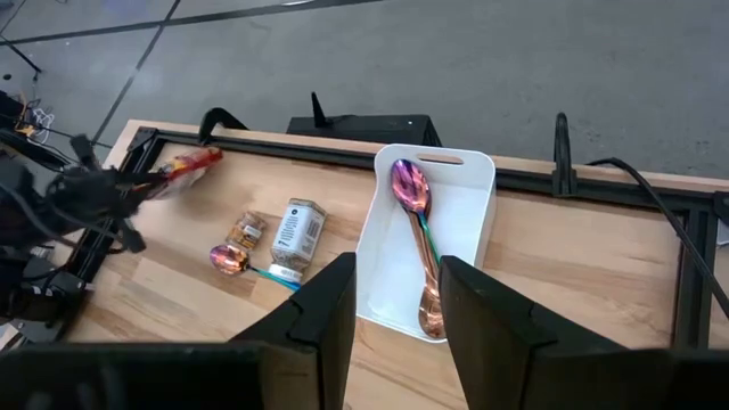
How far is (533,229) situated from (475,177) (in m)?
0.087

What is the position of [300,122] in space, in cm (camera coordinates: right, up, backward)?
(-20.0, 26.4, -114.4)

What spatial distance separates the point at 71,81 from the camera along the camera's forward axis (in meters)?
3.367

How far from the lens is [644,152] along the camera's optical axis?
47.21 inches

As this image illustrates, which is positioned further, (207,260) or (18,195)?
(207,260)

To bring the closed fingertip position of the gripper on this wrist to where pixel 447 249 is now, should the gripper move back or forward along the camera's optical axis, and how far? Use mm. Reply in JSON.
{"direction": "forward", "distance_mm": 329}

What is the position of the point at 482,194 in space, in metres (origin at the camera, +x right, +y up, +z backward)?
(0.142, 0.016, -0.446)

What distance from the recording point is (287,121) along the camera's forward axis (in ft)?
6.414

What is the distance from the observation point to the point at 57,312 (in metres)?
0.654

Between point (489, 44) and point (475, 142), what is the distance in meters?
0.502

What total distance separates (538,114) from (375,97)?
0.734 meters

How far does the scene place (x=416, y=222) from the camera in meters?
0.451

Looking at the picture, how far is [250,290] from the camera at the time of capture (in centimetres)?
53.6

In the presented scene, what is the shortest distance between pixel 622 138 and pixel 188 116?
2.319 meters

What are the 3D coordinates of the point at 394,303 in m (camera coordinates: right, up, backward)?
(0.035, -0.114, -0.439)

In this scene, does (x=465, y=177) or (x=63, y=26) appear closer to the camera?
(x=465, y=177)

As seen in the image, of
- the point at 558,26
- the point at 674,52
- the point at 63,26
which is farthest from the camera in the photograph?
the point at 63,26

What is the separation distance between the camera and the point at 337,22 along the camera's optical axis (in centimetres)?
211.9

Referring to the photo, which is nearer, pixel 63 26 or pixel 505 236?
pixel 505 236

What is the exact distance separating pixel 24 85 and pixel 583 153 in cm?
501.9

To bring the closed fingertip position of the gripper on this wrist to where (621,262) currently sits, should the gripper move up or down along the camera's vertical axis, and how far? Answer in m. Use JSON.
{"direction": "down", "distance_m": 0.036}

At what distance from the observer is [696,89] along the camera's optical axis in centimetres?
121.1

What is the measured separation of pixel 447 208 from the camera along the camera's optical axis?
0.458 m

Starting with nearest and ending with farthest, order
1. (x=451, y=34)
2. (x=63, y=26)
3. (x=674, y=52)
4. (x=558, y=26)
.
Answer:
1. (x=674, y=52)
2. (x=558, y=26)
3. (x=451, y=34)
4. (x=63, y=26)

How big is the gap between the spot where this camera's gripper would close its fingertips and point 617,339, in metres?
0.344

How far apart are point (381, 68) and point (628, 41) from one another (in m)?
1.016

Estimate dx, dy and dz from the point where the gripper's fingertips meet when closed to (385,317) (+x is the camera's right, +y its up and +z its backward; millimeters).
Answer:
(14, -111, -329)
